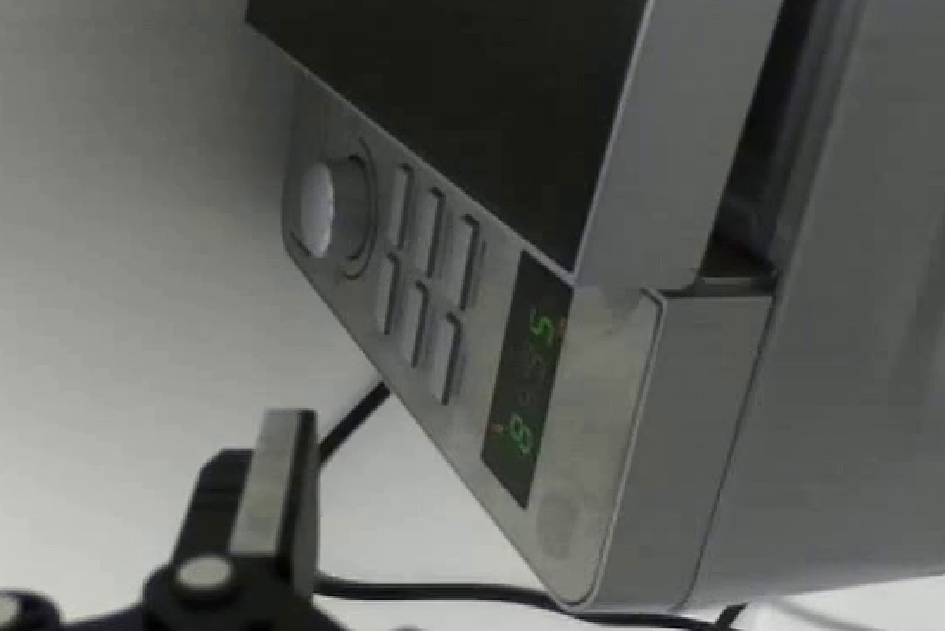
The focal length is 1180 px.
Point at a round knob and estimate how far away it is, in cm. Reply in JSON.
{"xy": [337, 185], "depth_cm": 36.3}
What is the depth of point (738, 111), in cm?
21.2
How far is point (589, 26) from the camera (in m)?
0.215
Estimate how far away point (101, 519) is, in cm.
48.8
